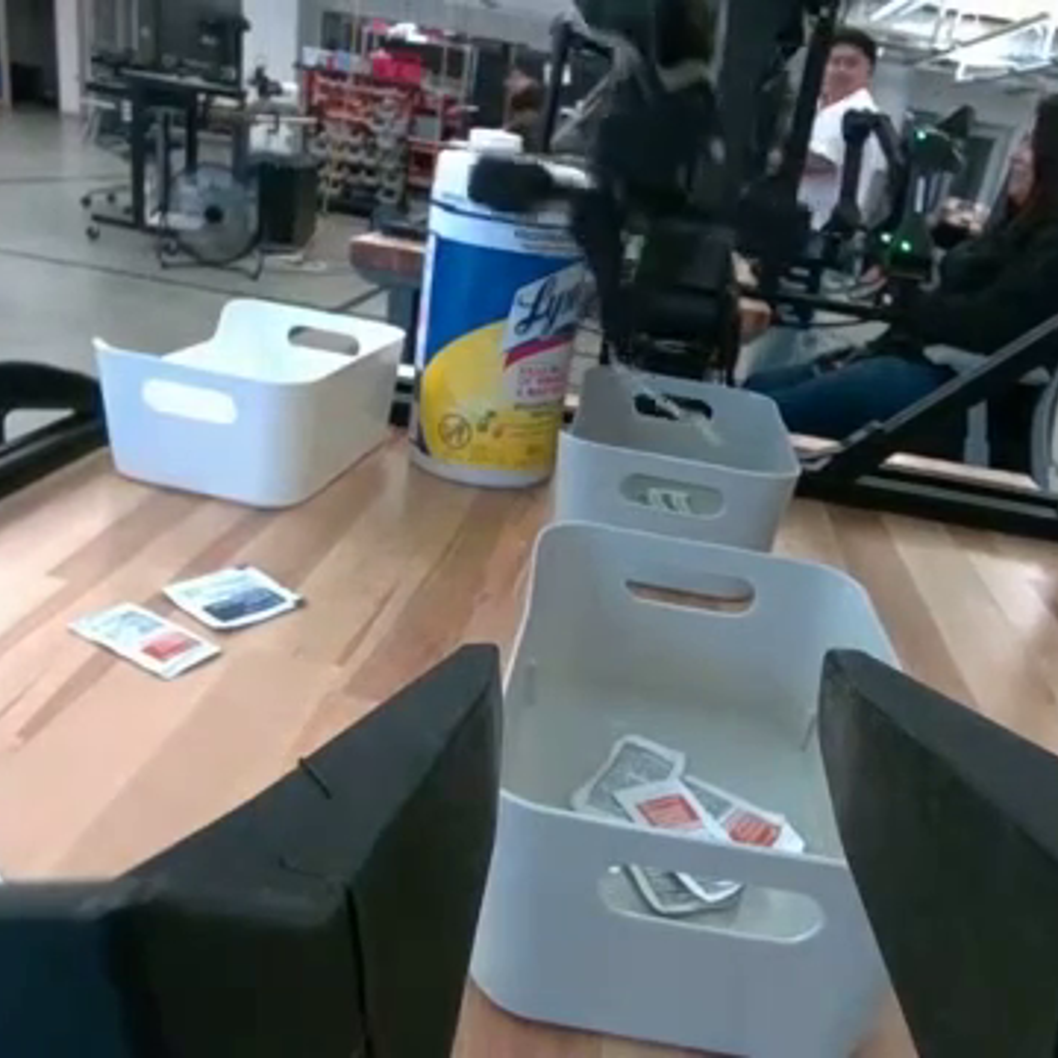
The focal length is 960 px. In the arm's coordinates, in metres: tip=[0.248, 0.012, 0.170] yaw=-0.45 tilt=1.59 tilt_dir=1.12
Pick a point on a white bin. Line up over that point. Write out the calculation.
White bin: at (750, 980)
Going straight down, the gripper lands: below the picture
Gap right in the picture: about 0.059 m
Gap up in the picture: about 0.116 m
Picture right, in the arm's axes = (cos(yaw), sin(yaw)) = (cos(-0.45), sin(-0.45)) = (0.900, -0.435)
Picture up, in the arm's axes = (-sin(yaw), cos(yaw)) = (0.435, 0.900)
Move = gap right * picture right + gap up * picture up = 0.059 * (0.900, -0.435) + 0.116 * (0.435, 0.900) = (0.104, 0.079) m
New position = tip + move = (0.248, 0.012) + (0.104, 0.079) = (0.352, 0.091) m
Distance to move = sqrt(0.104^2 + 0.079^2) = 0.131 m
Lined up to begin with (within 0.02 m)? 0.131 >= 0.02, so no
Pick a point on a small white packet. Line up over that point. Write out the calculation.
Small white packet: at (130, 630)
Going straight down, the gripper lands: below the picture
Gap right in the picture: about -0.203 m
Gap up in the picture: about 0.310 m
Picture right, in the arm's axes = (cos(yaw), sin(yaw)) = (cos(-0.45), sin(-0.45)) = (0.900, -0.435)
Picture up, in the arm's axes = (-sin(yaw), cos(yaw)) = (0.435, 0.900)
Move = gap right * picture right + gap up * picture up = -0.203 * (0.900, -0.435) + 0.310 * (0.435, 0.900) = (-0.048, 0.367) m
New position = tip + move = (0.248, 0.012) + (-0.048, 0.367) = (0.200, 0.379) m
Distance to move = sqrt((-0.048)^2 + 0.367^2) = 0.370 m
Lined up to begin with (within 0.02 m)? 0.370 >= 0.02, so no
